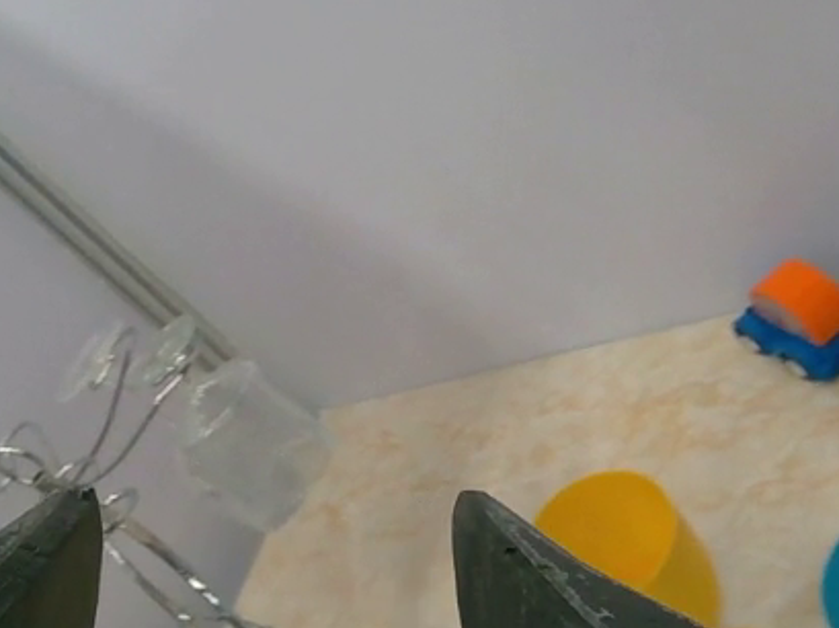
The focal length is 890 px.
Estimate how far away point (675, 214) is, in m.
0.659
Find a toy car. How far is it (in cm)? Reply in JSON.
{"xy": [803, 325], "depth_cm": 57.9}
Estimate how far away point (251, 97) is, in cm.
72.7
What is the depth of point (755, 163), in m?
0.604
